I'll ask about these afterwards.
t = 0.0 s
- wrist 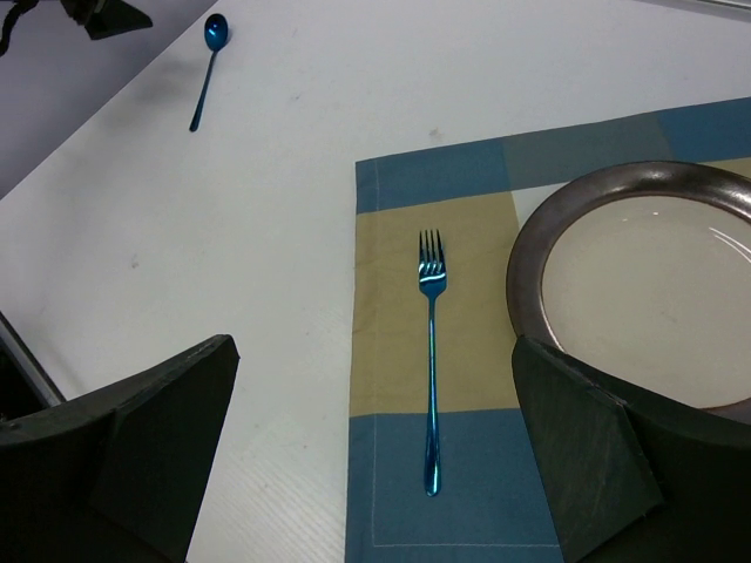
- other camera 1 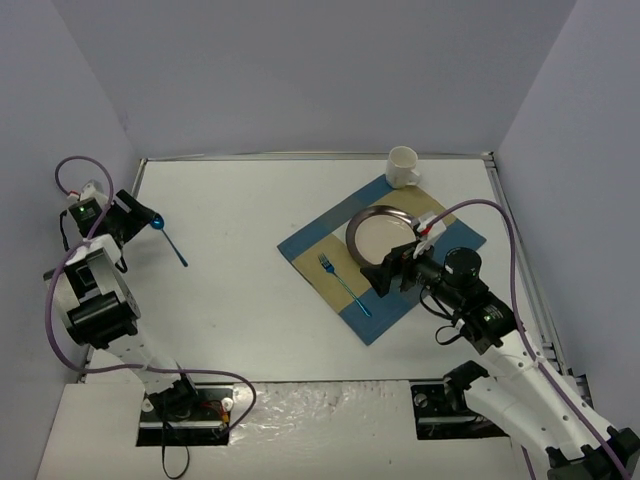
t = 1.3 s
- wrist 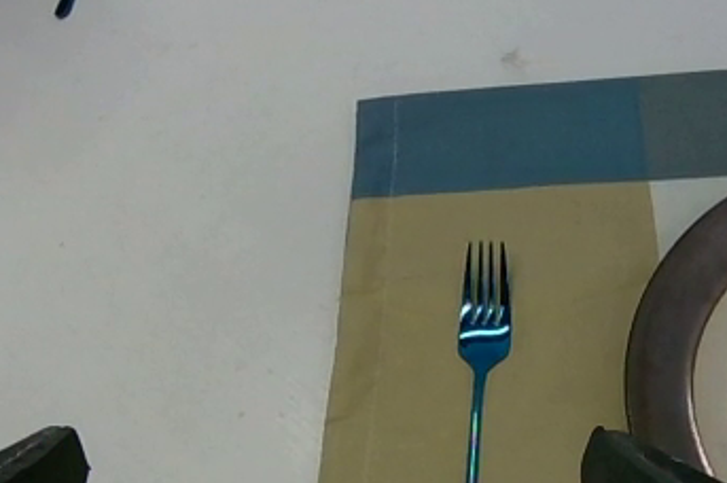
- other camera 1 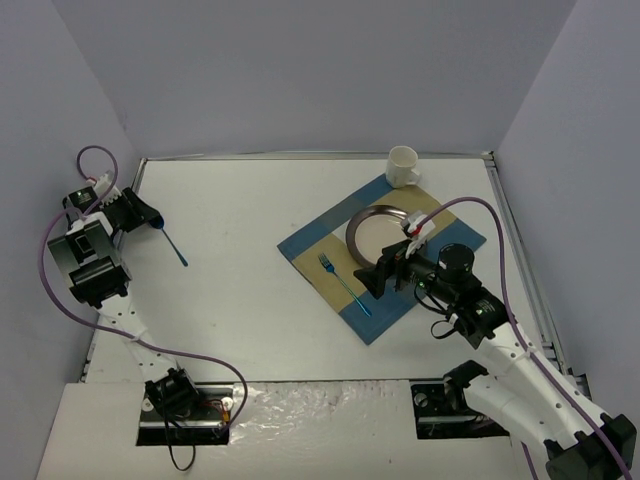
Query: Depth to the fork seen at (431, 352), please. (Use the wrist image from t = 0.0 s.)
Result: It's about 0.373 m away.
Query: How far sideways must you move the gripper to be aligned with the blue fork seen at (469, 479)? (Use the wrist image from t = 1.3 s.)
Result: Close to 0.060 m right.
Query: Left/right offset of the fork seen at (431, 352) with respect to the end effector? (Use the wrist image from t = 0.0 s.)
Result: My estimate is 0.047 m right.
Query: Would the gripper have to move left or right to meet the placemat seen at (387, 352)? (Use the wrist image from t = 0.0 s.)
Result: I'm going with right.
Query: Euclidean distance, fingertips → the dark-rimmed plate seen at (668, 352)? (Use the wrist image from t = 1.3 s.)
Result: Around 0.240 m, I'd say.
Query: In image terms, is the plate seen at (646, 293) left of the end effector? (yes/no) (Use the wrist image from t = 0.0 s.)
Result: no
